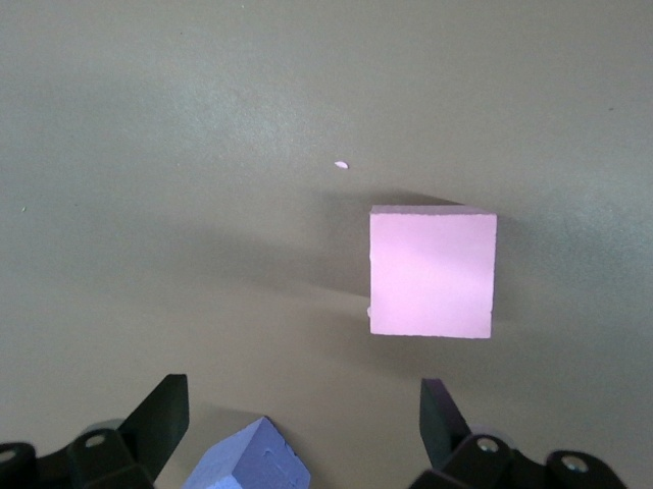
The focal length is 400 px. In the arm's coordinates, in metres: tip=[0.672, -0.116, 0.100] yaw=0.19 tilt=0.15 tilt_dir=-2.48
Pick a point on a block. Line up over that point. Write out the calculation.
Block: at (432, 252)
Spot straight below the gripper: (335, 316)
Gap right in the image ≈ 0.055 m
Gap up in the image ≈ 0.056 m
Image right, in the arm's axes = (cos(yaw), sin(yaw)) = (cos(0.19), sin(0.19)) = (0.982, 0.189)
Image up, in the arm's axes = (-sin(yaw), cos(yaw)) = (-0.189, 0.982)
Move = gap right × image right + gap up × image up = 0.055 × (0.982, 0.189) + 0.056 × (-0.189, 0.982) = (0.043, 0.065) m
Goal = tip + move = (0.672, -0.116) + (0.043, 0.065) = (0.715, -0.051) m
Distance to move = √(0.043² + 0.065²) = 0.078 m
Lined up before moving (within 0.02 m)? 0.078 ≥ 0.02, so no
